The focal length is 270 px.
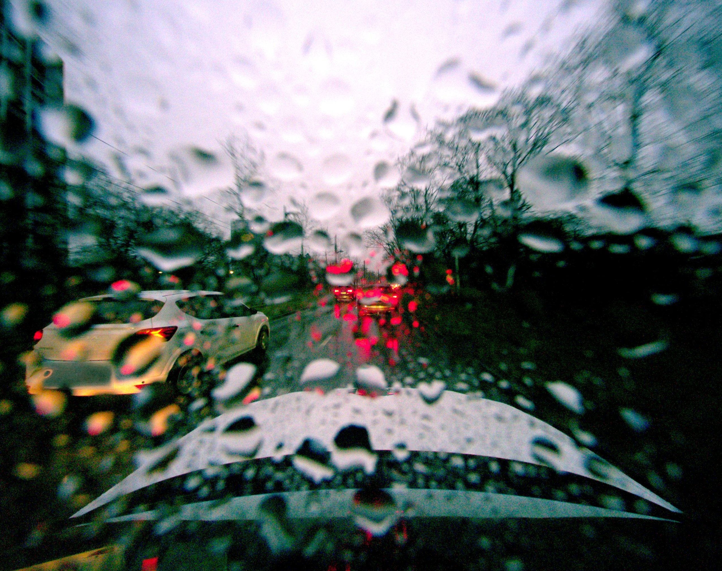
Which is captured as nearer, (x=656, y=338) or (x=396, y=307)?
(x=656, y=338)

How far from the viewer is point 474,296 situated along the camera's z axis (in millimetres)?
12931

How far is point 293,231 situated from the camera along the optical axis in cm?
2307

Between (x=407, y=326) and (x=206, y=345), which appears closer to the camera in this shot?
(x=206, y=345)

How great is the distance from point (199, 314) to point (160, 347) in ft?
3.17

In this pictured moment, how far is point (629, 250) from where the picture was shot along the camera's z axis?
7.98 meters

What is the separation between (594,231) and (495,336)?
25.8ft

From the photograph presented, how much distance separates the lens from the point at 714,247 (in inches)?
298

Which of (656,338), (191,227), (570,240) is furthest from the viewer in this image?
(191,227)

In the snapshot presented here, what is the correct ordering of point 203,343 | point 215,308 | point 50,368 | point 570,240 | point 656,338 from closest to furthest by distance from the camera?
point 50,368
point 203,343
point 215,308
point 656,338
point 570,240

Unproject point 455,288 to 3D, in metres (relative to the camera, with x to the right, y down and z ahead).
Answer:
(5.66, 0.17, 16.09)

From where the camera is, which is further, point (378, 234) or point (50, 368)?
point (378, 234)

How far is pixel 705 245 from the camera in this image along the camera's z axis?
7571mm

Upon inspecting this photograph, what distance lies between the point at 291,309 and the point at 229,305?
38.3 ft

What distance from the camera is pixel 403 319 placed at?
1124 centimetres

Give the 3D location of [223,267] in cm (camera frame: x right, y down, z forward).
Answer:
(-2907, -379, 5865)

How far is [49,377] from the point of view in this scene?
2640 millimetres

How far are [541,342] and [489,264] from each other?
12.8 meters

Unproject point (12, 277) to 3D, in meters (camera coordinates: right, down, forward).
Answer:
(-27.42, -0.62, 22.11)

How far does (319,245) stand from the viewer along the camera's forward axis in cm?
3305

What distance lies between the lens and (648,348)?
480 centimetres

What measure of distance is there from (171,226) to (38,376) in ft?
75.7

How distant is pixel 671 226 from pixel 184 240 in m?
28.1
